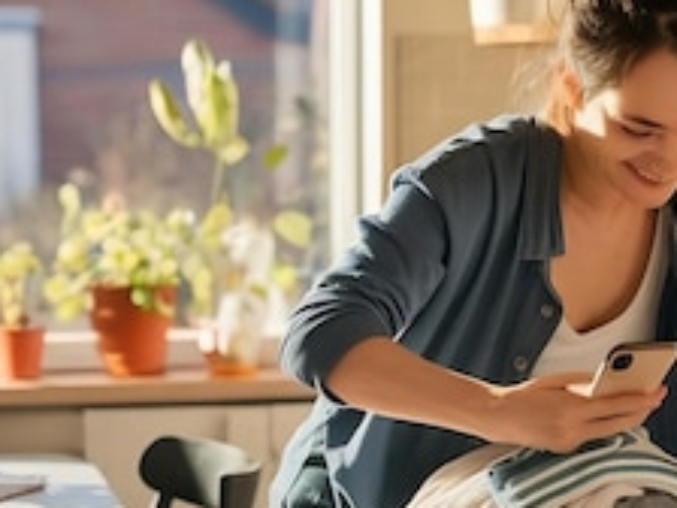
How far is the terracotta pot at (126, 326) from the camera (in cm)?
398.4
